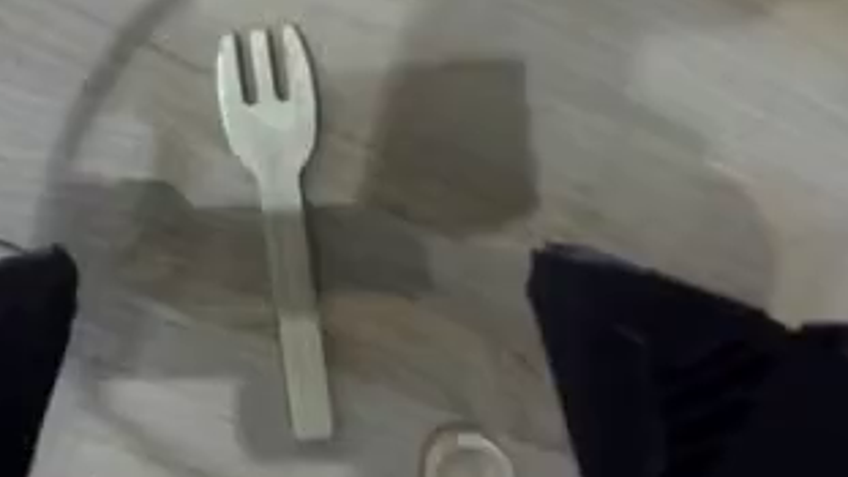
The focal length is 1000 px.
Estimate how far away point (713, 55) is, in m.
0.26
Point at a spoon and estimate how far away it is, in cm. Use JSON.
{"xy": [467, 470], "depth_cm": 27.8}
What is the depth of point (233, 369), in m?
0.28
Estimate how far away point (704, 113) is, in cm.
26.1
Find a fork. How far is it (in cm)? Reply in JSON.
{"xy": [268, 115], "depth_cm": 26.4}
